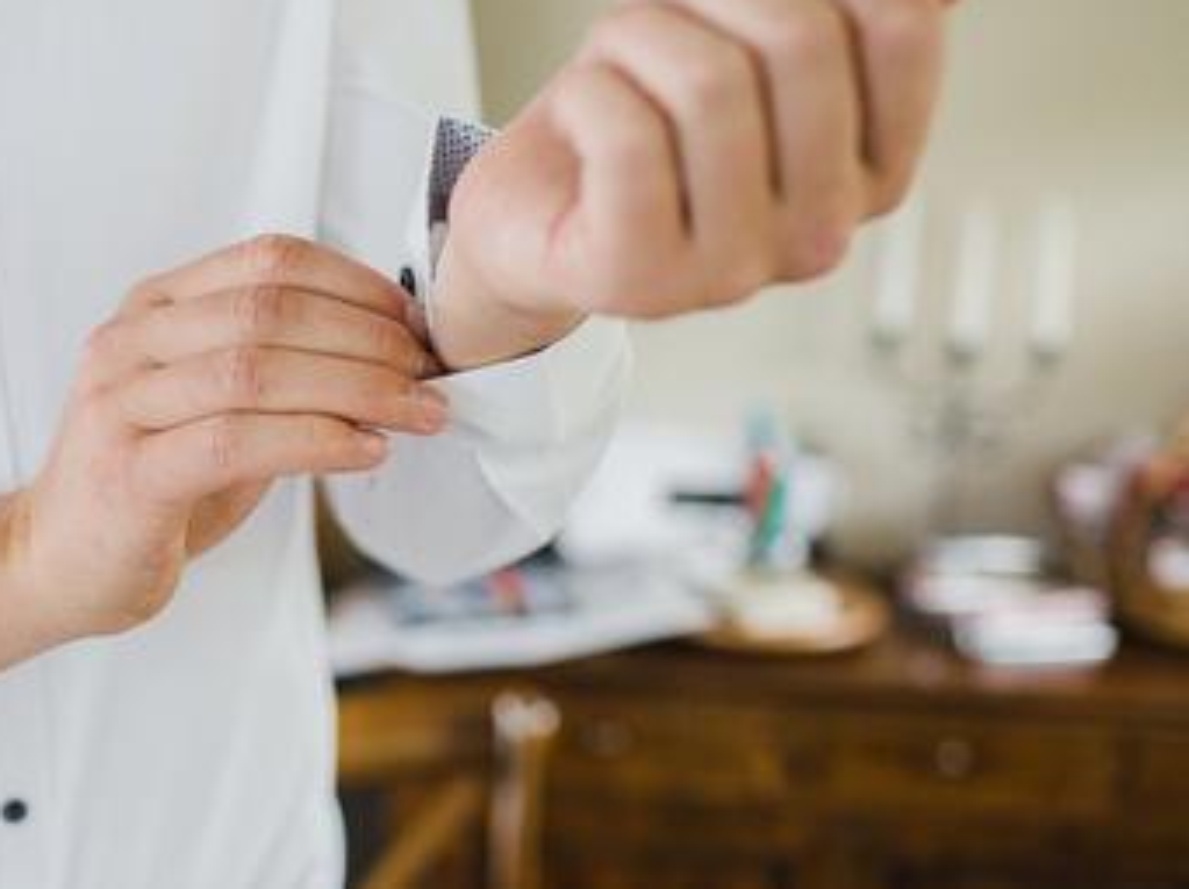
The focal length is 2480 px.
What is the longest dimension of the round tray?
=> approximately 0.21 m
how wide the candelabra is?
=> approximately 0.22 m
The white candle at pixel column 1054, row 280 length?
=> approximately 0.18 m
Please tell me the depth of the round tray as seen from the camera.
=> approximately 2.65 m
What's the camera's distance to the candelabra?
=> approximately 2.81 m
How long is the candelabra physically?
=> approximately 0.37 m
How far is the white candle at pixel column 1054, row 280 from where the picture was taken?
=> approximately 2.78 m
